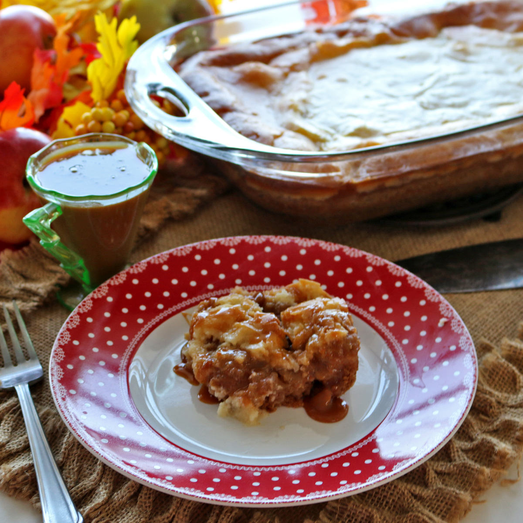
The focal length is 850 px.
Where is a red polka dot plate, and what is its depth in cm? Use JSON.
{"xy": [285, 443], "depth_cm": 40.4}
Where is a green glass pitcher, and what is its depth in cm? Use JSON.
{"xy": [90, 202], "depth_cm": 46.8}
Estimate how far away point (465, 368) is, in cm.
42.2
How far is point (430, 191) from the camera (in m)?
0.550
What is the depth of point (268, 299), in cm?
44.9
